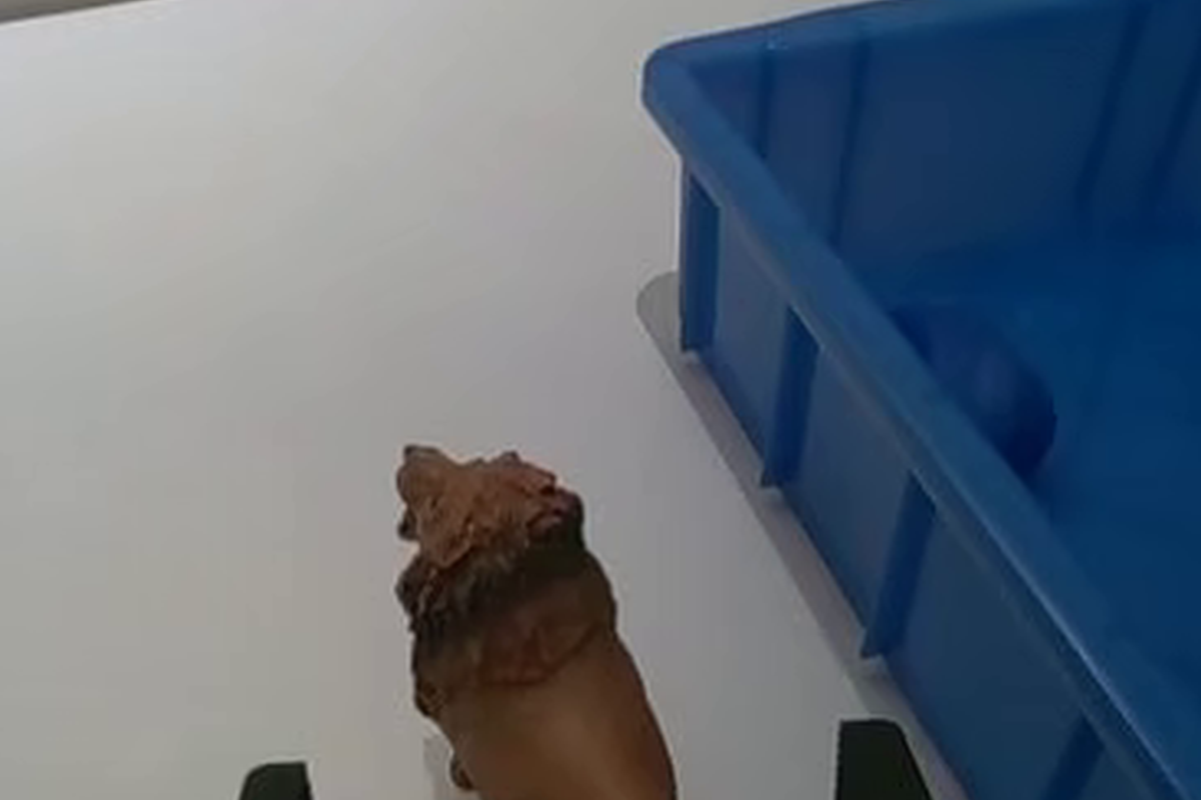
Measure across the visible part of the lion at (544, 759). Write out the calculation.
Real span ≈ 2.8 cm
Edges: (465, 790), (654, 717)
Apparent span = √((654 − 465)² + (790 − 717)²) = 203 px
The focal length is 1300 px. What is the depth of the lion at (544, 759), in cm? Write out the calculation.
Depth = focal length × real span ÷ apparent span = 1300 × 2.8 ÷ 203 = 17.9 cm
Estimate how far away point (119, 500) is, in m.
0.278
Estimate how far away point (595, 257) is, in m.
0.343
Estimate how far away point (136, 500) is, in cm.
27.8
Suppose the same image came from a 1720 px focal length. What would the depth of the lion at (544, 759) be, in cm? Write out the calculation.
Depth = focal length × real span ÷ apparent span = 1720 × 2.8 ÷ 203 = 23.7 cm
